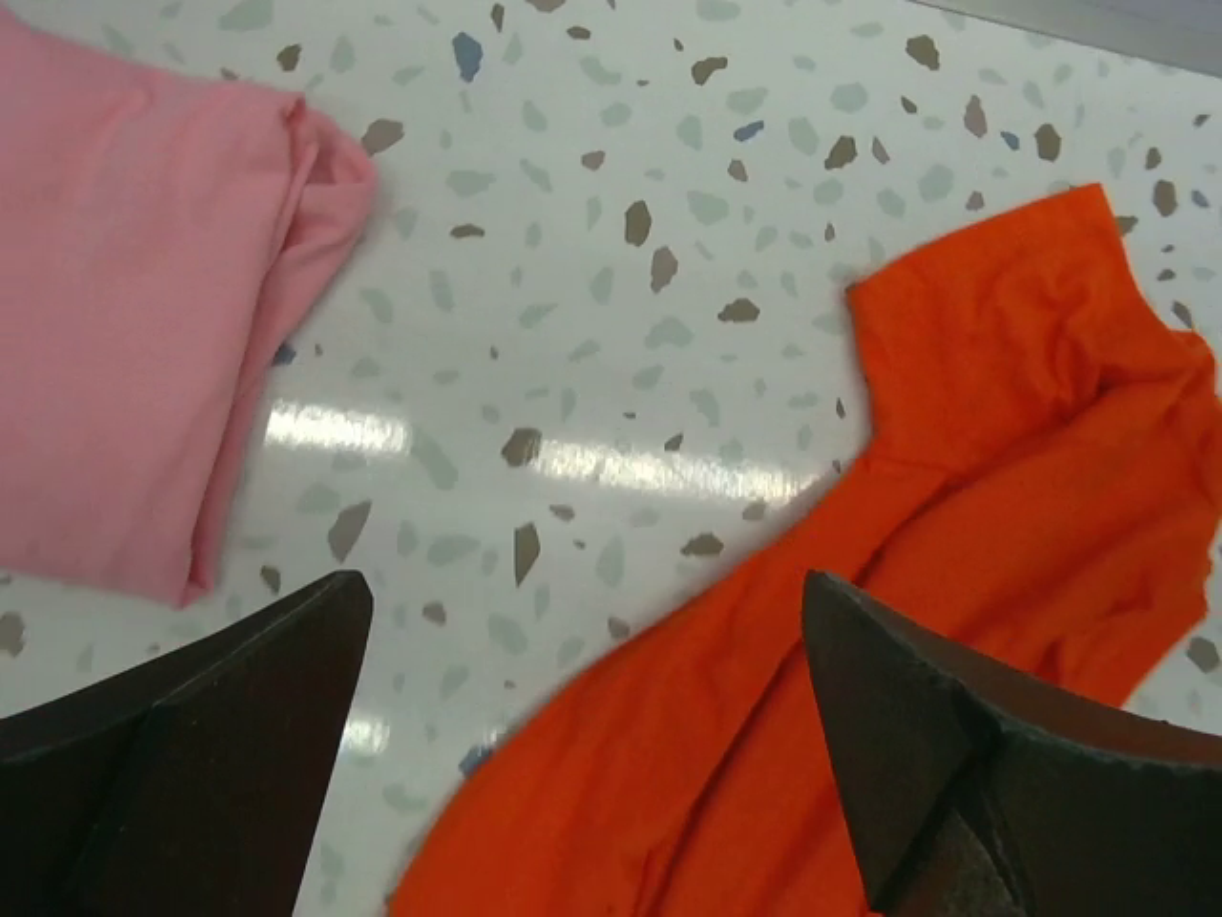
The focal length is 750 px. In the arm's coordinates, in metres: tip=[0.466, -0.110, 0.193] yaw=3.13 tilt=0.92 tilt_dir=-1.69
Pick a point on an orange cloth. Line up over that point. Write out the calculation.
Orange cloth: pixel (1028, 505)
Spot straight below the gripper: (539, 548)
Error right in the image ≈ 0.221 m
Error up in the image ≈ 0.021 m
Image right, in the arm's axes = (cos(yaw), sin(yaw)) = (cos(3.13), sin(3.13)) = (-1.000, 0.012)
Image up, in the arm's axes = (-sin(yaw), cos(yaw)) = (-0.012, -1.000)
Move = error right × image right + error up × image up = 0.221 × (-1.000, 0.012) + 0.021 × (-0.012, -1.000) = (-0.221, -0.018) m
New position = tip + move = (0.466, -0.110) + (-0.221, -0.018) = (0.245, -0.128) m
Length of the move = √((-0.221)² + (-0.018)²) = 0.222 m
Lined up before moving (within 0.02 m)? 0.222 ≥ 0.02, so no
